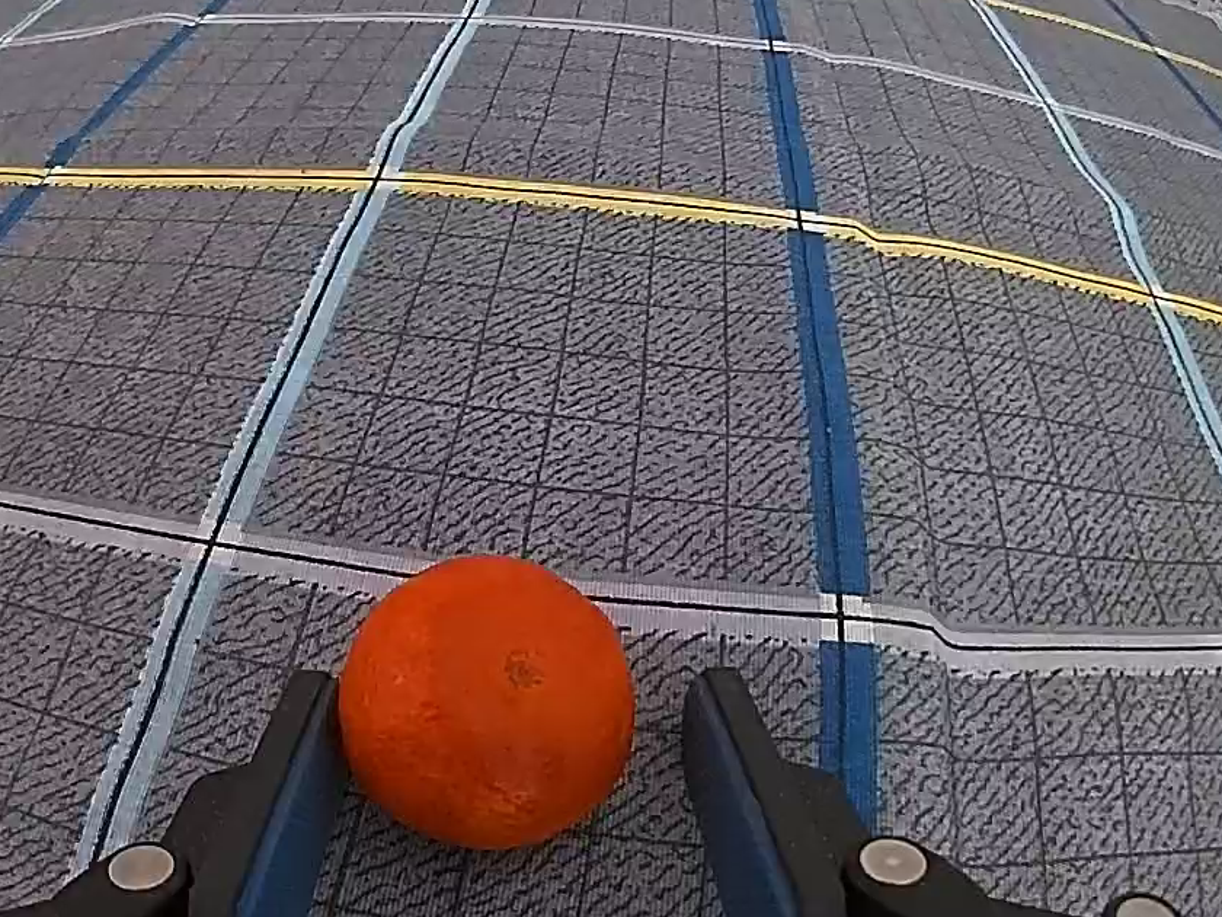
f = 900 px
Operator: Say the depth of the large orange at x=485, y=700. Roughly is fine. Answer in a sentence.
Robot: The large orange at x=485, y=700 lies at roughly 10 cm from the camera.
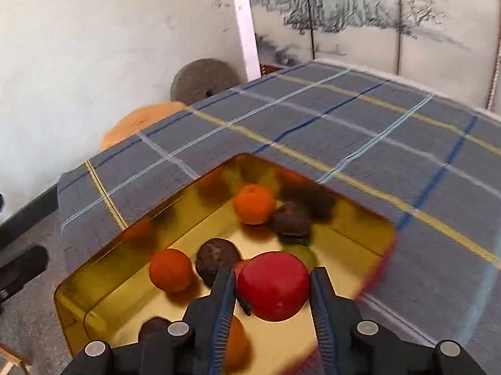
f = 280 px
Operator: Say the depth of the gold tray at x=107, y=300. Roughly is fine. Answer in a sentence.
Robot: The gold tray at x=107, y=300 lies at roughly 22 cm from the camera.
